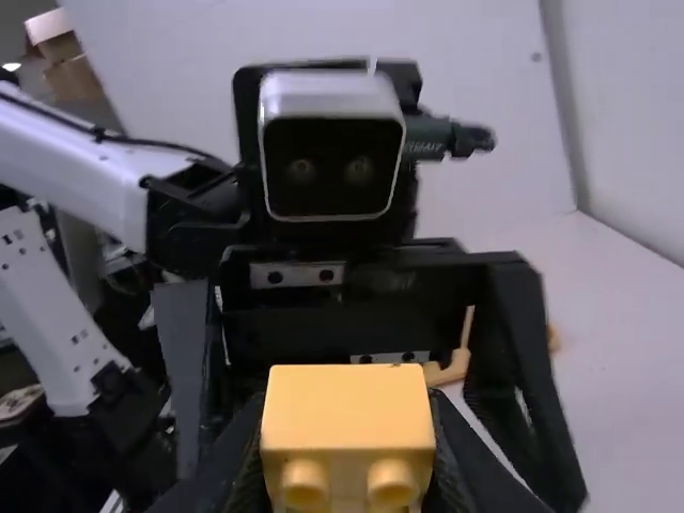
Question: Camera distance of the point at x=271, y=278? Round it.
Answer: approximately 0.17 meters

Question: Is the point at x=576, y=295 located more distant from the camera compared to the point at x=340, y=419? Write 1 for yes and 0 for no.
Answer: 1

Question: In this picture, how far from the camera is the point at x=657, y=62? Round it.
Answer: approximately 0.53 meters

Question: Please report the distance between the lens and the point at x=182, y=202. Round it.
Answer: approximately 0.23 meters

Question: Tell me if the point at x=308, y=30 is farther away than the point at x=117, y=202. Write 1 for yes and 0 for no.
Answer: 1

